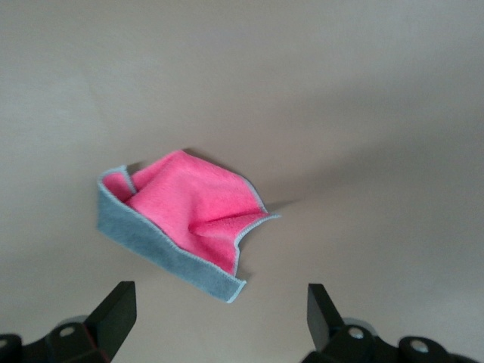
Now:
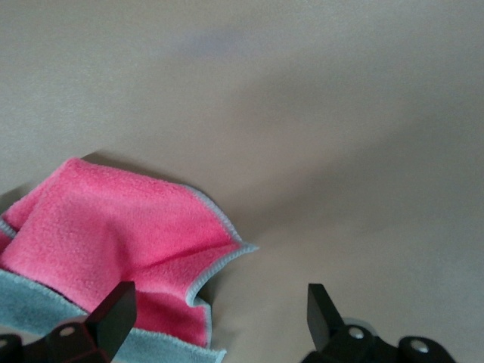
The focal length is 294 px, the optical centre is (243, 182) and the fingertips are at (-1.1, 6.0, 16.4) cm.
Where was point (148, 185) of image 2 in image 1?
[220, 172]
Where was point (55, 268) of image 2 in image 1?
[163, 212]
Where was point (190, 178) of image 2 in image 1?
[242, 171]
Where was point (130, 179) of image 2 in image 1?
[211, 167]
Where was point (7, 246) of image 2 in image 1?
[134, 196]
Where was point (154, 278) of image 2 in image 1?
[211, 229]
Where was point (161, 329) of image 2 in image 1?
[211, 260]
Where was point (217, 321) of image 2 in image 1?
[241, 263]
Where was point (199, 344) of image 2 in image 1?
[231, 273]
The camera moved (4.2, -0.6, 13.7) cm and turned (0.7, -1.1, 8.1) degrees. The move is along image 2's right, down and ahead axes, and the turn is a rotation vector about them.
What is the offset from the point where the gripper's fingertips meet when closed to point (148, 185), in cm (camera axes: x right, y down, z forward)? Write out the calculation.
Same point in image 1: (220, 172)
Lens distortion: small
With the camera's turn undone = (220, 172) rotated by (-0.7, 1.1, -8.1) degrees = (225, 179)
Parallax in x = 225 − 148 = 77 px
Pixels from centre = 225 − 243 = -18 px
Depth = (focal length × move right − pixels from centre × move ahead) / parallax = (294 × 4.2 − (-18) × 13.7) / 77 = (1234.8 − (-246.6)) / 77 = 1481.4 / 77 = 19.2 cm
Right of the camera = (x − centre x) × depth / focal length = (148 − 243) × 19.2 / 294 = -6.2 cm
Down from the camera = (y − centre y) × depth / focal length = (185 − 182) × 19.2 / 294 = 0.2 cm
Offset = (right, down, depth) − fingertips = (-6.2, 0.2, 19.2) − (-1.1, 6.0, 16.4) = (-5.1, -5.8, 2.8) cm
Between the fingers? no
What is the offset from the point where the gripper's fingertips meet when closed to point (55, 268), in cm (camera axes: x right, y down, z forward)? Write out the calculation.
Same point in image 1: (163, 212)
Lens distortion: small
With the camera's turn undone = (163, 212) rotated by (-0.7, 1.1, -8.1) degrees = (174, 226)
Parallax in x = 174 − 55 = 119 px
Pixels from centre = 174 − 243 = -69 px
Depth = (focal length × move right − pixels from centre × move ahead) / parallax = (294 × 4.2 − (-69) × 13.7) / 119 = (1234.8 − (-945.3)) / 119 = 2180.1 / 119 = 18.3 cm
Right of the camera ≈ -11.9 cm
Down from the camera ≈ 5.4 cm
Offset = (right, down, depth) − fingertips = (-11.9, 5.4, 18.3) − (-1.1, 6.0, 16.4) = (-10.8, -0.6, 1.9) cm
Between the fingers? no
